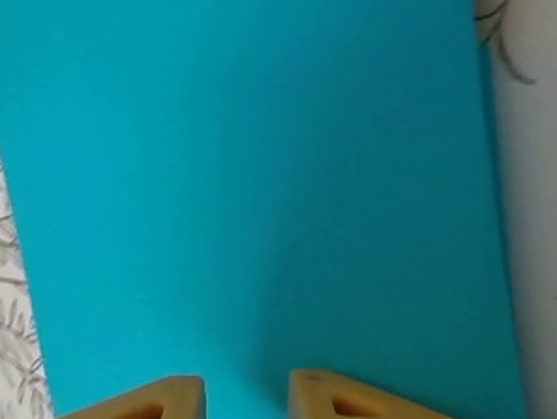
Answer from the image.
What's the distance to point [344, 34] from the camera position (mm)?
84 millimeters.
Tell me the distance between point [404, 395] and point [344, 34]. Report lengths in mm.
42 millimeters.
hey which is further back, point [368, 350] or point [126, 337]
Point [126, 337].
